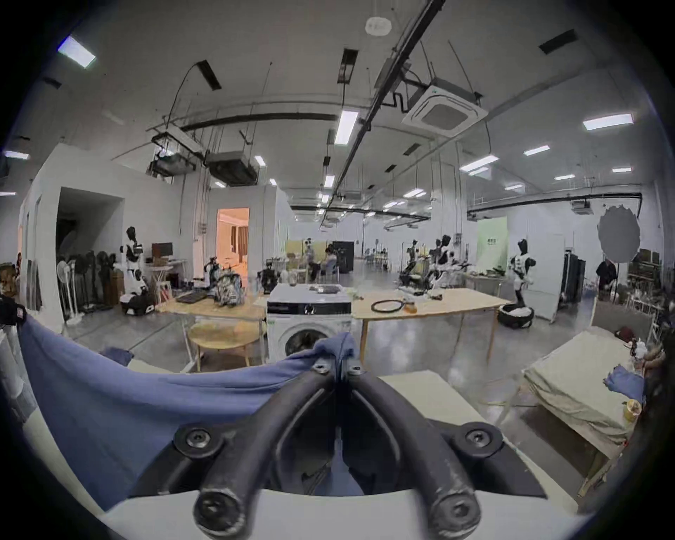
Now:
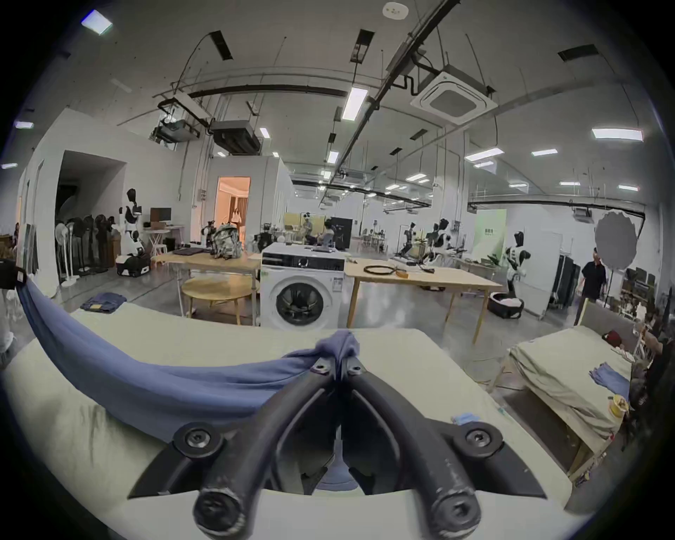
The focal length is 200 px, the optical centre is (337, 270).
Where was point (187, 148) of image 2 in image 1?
[184, 181]
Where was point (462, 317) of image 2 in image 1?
[473, 335]
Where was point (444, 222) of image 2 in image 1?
[446, 238]
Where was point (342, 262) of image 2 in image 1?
[349, 304]
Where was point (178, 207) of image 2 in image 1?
[179, 241]
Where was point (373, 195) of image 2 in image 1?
[372, 214]
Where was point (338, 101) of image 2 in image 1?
[329, 125]
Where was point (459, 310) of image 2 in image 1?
[470, 327]
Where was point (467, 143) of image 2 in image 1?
[460, 153]
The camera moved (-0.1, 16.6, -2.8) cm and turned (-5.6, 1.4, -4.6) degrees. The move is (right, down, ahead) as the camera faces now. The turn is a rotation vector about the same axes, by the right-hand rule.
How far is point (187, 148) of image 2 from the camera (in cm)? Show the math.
Match in image 1: (184, 181)
Lens distortion: too large to triangulate
Estimated depth ~ 414.2 cm
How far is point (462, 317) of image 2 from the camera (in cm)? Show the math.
Match in image 1: (473, 335)
Lens distortion: too large to triangulate
Estimated depth ~ 274.9 cm
